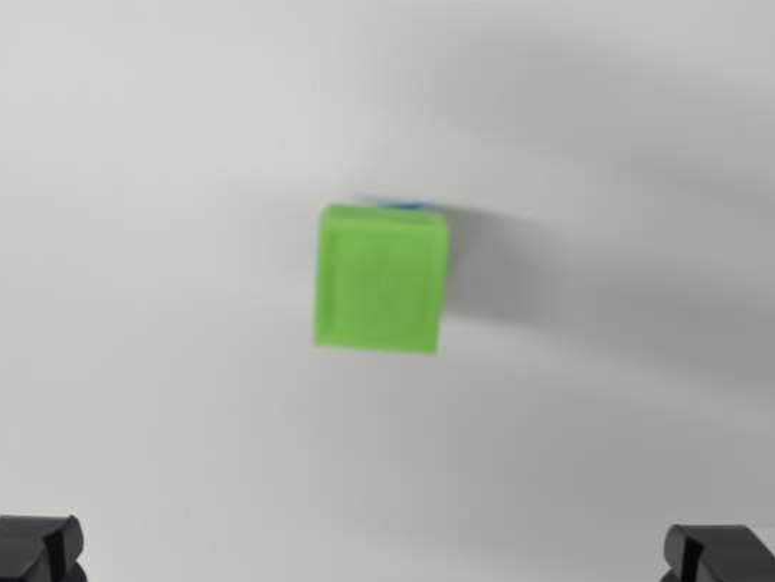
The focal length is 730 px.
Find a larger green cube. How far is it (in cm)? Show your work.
Location: (382, 270)
Edges: (318, 274), (443, 282)
Size in the image = sqrt((443 - 318)^2 + (282 - 274)^2) = 125 px
Actual size: about 5.2 cm
Distance = focal length * actual size / size in the image = 730 * 5.2 / 125 = 30.4 cm
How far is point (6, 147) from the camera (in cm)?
39.1
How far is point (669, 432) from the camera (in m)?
0.434
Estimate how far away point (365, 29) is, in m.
0.371
